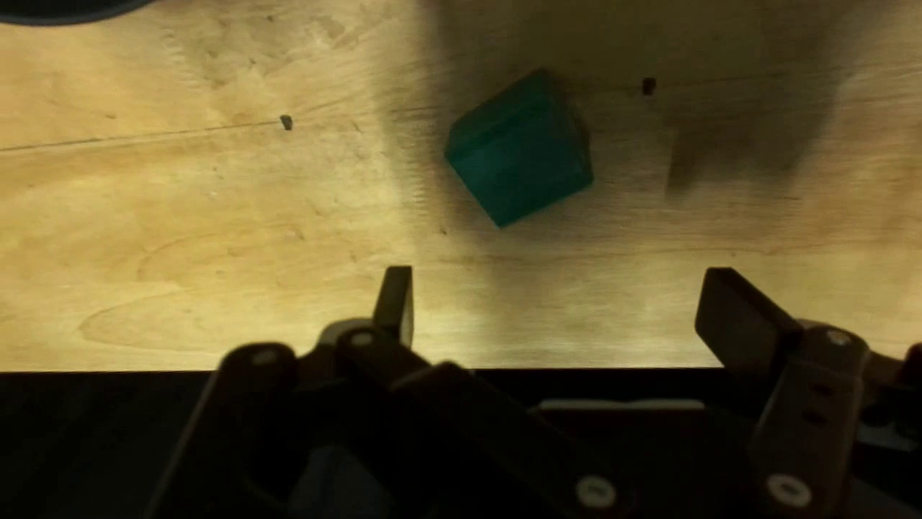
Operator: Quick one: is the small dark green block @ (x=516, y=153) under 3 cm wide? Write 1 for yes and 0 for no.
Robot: 0
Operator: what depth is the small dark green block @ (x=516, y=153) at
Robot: 17.2 cm
